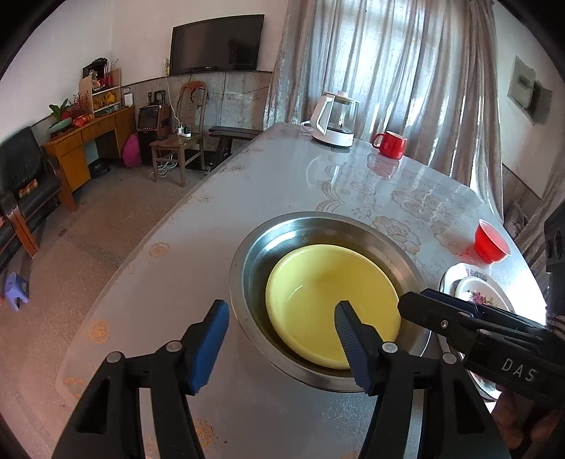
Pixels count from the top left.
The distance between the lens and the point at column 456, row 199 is 52 cm.
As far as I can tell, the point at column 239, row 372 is 15 cm from the camera.
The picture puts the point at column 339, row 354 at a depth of 16 cm.
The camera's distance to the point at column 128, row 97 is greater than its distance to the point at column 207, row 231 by 141 cm.
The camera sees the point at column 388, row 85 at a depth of 124 cm.
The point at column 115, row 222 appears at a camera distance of 136 cm.
